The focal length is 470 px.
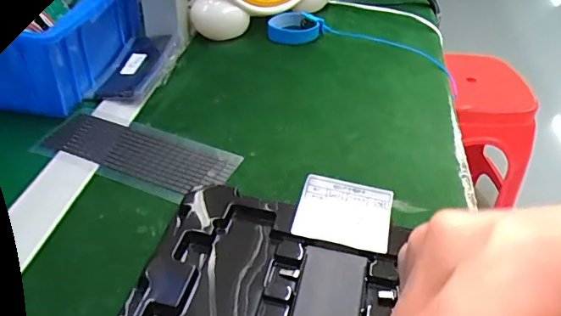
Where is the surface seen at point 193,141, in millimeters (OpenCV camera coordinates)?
(-75, -14, 406)

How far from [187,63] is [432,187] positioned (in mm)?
288

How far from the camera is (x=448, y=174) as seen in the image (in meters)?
0.397

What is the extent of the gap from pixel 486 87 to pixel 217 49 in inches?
34.08

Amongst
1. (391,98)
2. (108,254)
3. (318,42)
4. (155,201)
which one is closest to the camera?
(108,254)

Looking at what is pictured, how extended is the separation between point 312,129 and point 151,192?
0.156 m

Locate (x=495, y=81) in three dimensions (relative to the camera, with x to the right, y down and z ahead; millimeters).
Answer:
(539, -192, 1184)

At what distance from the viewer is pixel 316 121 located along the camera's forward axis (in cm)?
44.3

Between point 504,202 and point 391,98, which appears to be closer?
point 391,98

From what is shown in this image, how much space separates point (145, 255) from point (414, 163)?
0.763 feet

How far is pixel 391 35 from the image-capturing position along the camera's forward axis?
0.617 m

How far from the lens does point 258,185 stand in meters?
0.373

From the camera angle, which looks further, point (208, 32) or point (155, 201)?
point (208, 32)

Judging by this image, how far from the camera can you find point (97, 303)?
0.927 ft

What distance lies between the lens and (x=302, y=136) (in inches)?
16.68

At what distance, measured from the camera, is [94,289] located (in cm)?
28.9

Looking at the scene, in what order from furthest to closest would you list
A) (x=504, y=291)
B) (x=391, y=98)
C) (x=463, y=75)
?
(x=463, y=75) → (x=391, y=98) → (x=504, y=291)

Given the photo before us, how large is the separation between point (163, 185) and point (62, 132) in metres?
0.116

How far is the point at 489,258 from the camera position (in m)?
0.112

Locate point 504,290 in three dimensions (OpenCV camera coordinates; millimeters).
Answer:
(51, 30, 107)

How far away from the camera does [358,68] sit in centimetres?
51.4

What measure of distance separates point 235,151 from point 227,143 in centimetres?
1.4

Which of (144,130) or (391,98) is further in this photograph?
(391,98)
